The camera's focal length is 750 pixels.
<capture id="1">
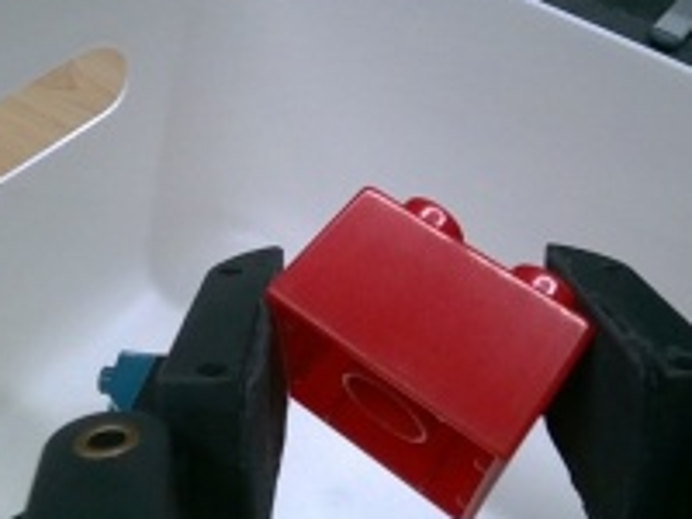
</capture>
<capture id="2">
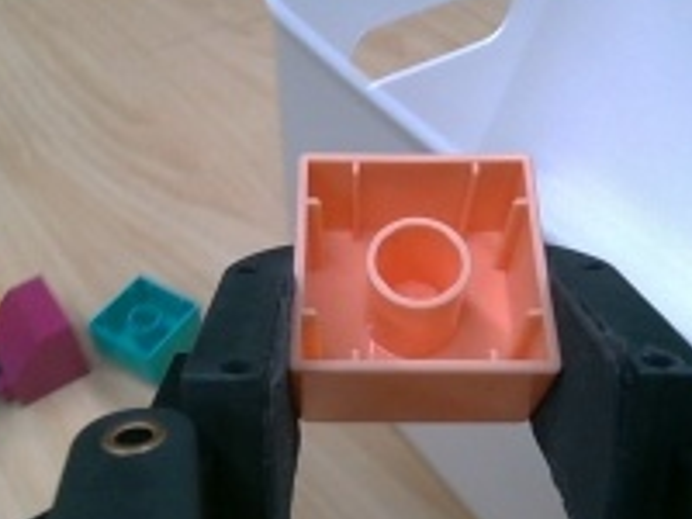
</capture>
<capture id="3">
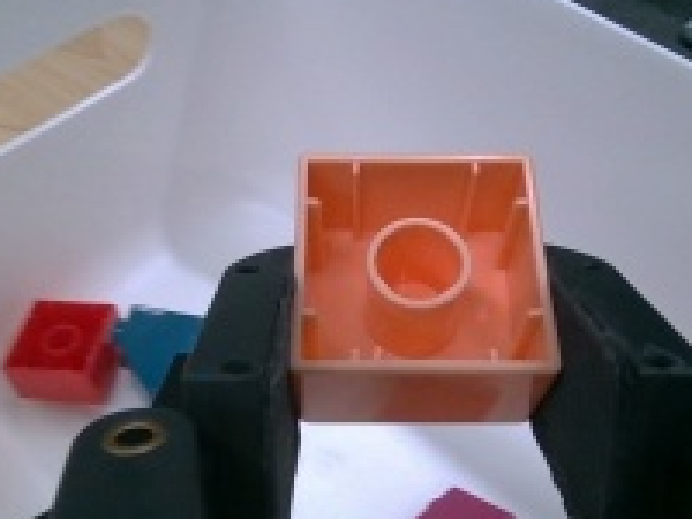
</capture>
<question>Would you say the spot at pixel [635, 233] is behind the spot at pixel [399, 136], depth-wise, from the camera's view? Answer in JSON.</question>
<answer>{"estimate": false}</answer>
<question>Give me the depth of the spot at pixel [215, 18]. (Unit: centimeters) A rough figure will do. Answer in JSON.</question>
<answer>{"estimate_cm": 27}</answer>
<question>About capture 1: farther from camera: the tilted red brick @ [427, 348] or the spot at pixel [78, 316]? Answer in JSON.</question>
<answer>{"estimate": "spot at pixel [78, 316]"}</answer>
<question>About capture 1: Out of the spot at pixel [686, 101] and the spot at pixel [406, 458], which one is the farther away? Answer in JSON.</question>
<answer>{"estimate": "spot at pixel [686, 101]"}</answer>
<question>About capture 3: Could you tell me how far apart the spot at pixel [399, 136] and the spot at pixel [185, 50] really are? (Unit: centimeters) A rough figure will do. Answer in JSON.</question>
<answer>{"estimate_cm": 8}</answer>
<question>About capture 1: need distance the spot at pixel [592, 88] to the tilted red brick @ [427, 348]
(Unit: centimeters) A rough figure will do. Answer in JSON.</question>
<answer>{"estimate_cm": 14}</answer>
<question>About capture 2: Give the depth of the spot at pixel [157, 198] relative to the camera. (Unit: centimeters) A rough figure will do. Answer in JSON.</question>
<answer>{"estimate_cm": 38}</answer>
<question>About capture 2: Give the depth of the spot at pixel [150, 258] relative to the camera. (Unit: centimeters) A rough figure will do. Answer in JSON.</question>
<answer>{"estimate_cm": 35}</answer>
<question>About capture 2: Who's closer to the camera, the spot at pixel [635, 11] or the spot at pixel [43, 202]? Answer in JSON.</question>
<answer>{"estimate": "spot at pixel [635, 11]"}</answer>
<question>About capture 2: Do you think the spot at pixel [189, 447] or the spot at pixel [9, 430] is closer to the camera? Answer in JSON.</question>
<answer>{"estimate": "spot at pixel [189, 447]"}</answer>
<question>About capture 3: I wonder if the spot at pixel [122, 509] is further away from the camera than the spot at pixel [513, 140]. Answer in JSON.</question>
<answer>{"estimate": false}</answer>
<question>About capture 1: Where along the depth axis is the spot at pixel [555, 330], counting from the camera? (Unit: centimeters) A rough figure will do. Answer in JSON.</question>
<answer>{"estimate_cm": 9}</answer>
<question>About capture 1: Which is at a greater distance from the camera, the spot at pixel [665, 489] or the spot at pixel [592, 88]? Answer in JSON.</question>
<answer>{"estimate": "spot at pixel [592, 88]"}</answer>
